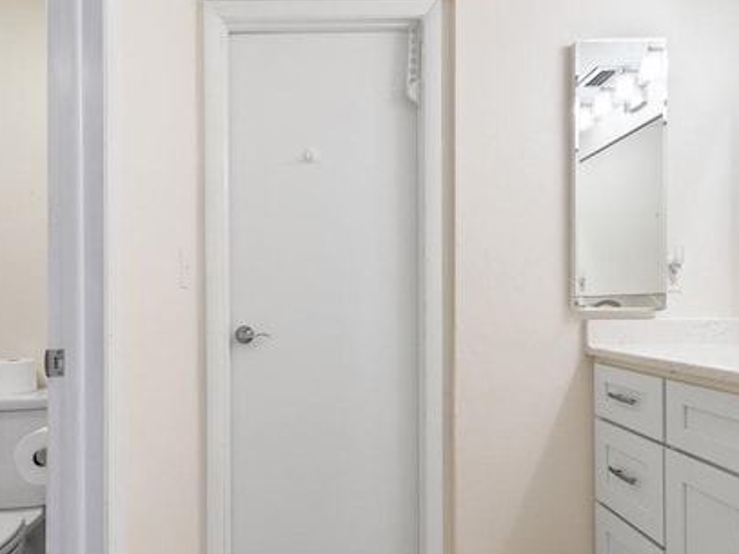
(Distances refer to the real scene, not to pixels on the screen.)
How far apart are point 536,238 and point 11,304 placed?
176cm

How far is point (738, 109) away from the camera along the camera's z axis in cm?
233

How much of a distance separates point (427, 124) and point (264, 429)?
1210 mm

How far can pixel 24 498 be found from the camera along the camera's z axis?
6.24 ft

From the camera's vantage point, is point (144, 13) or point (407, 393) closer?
point (144, 13)

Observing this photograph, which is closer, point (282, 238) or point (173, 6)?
point (173, 6)

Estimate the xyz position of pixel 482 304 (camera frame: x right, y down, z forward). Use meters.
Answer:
(0.37, 0.09, 2.26)

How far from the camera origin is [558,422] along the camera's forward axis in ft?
7.40

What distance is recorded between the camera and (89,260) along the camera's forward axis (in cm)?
131

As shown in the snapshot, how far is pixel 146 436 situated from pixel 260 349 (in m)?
0.85

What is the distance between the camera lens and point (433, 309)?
89.9 inches

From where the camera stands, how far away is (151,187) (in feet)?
5.37

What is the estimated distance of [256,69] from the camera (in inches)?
94.8

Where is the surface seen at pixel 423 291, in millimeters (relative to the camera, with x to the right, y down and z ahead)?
(184, 52, 2323)

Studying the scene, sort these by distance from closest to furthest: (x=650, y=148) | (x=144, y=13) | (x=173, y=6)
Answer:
(x=144, y=13) < (x=173, y=6) < (x=650, y=148)

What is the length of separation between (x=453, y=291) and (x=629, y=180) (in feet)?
2.24

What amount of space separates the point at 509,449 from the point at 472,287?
1.82 feet

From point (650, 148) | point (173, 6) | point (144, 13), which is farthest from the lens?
point (650, 148)

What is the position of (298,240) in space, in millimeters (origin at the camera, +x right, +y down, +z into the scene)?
(-257, -129, 2394)

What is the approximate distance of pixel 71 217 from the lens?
129 cm

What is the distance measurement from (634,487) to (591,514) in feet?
1.18

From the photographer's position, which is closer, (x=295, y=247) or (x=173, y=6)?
(x=173, y=6)

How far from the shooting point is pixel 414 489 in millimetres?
2376
